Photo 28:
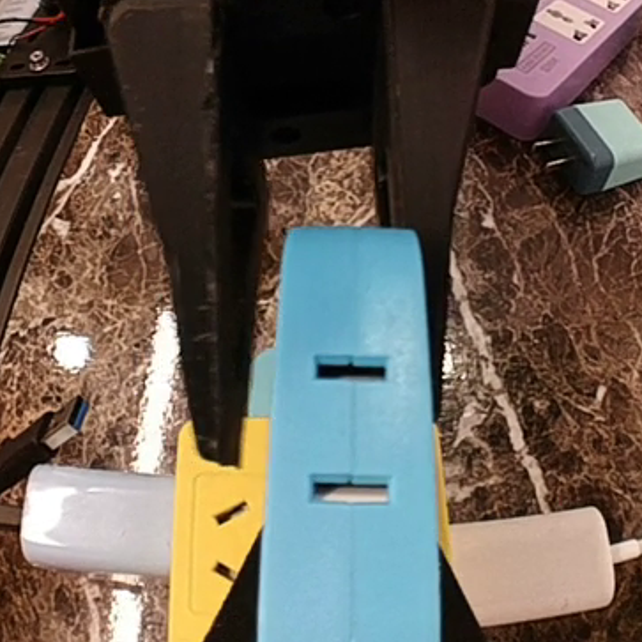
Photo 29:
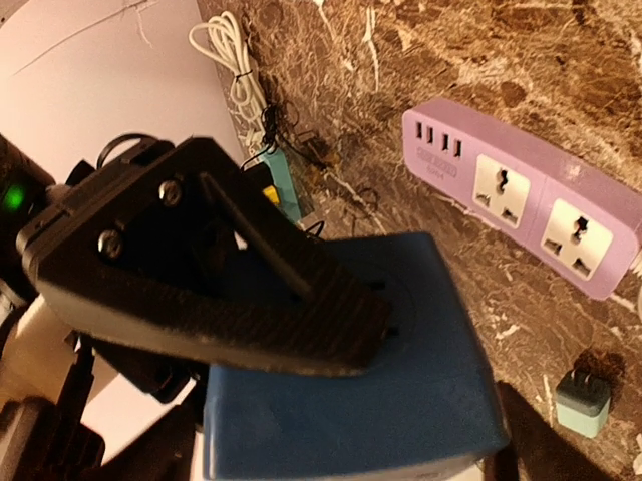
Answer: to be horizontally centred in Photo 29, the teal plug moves left.
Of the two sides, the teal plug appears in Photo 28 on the right.
